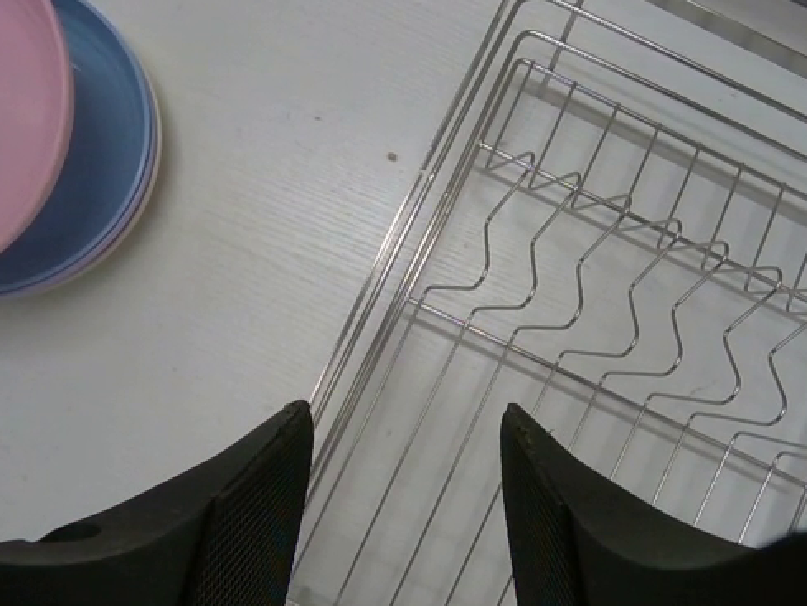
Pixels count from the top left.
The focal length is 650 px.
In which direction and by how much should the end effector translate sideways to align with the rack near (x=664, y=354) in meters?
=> 0.155 right
